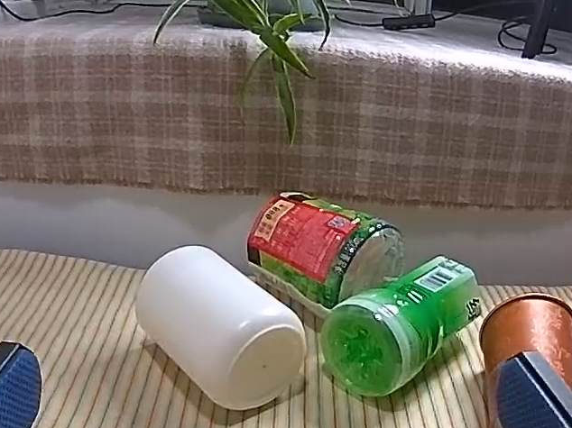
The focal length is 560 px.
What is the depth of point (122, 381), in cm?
33.4
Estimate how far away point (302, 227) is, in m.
0.40
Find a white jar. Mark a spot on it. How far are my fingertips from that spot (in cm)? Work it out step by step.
Where the fingertips would meet: at (262, 339), depth ≈ 13.1 cm
White jar: at (234, 339), depth ≈ 29.1 cm
Ahead = object depth - fingertip depth = 29.1 - 13.1 = 16.0 cm
Right of the fingertips ≈ -1.6 cm
Down from the fingertips ≈ 4.3 cm
Total distance = √(ahead² + right² + down²) = √(16.0² + (-1.6)² + 4.3²) = 16.6 cm
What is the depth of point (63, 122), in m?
0.46
